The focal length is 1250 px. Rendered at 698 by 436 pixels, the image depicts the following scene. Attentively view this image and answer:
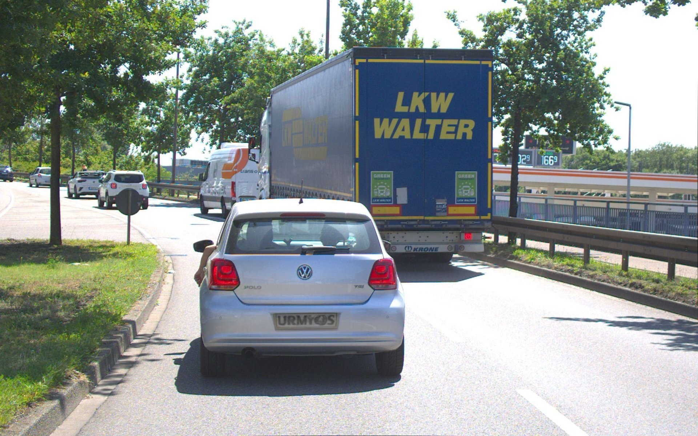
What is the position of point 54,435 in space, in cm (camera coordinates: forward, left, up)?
(759, 178, -135)

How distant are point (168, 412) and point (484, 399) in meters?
2.30

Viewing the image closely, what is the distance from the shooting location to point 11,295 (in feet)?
49.9

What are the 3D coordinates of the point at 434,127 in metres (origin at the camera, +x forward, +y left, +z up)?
(22.10, -1.57, 1.51)

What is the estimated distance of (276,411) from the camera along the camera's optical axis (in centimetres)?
857

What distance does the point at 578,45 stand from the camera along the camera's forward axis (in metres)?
28.0

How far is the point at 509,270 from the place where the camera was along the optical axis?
22965mm

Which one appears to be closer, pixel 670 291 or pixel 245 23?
pixel 670 291

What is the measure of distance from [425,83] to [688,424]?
46.8 ft

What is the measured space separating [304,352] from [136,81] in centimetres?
1878

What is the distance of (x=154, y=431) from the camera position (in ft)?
26.1

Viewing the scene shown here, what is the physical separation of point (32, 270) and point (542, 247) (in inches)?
481

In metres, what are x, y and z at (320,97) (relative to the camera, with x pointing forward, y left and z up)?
(27.60, 0.57, 2.55)

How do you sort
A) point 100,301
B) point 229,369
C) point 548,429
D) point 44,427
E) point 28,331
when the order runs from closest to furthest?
1. point 44,427
2. point 548,429
3. point 229,369
4. point 28,331
5. point 100,301

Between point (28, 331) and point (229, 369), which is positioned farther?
point (28, 331)

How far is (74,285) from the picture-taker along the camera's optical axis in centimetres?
1739

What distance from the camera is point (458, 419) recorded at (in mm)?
8427

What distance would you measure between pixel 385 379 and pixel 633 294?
8.54m

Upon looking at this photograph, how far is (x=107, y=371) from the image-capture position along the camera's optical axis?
32.4ft

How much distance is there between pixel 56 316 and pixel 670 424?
704 cm

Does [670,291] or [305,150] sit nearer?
[670,291]

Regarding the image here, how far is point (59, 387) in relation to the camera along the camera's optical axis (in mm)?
8370

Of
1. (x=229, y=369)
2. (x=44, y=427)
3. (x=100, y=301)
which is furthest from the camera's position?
(x=100, y=301)
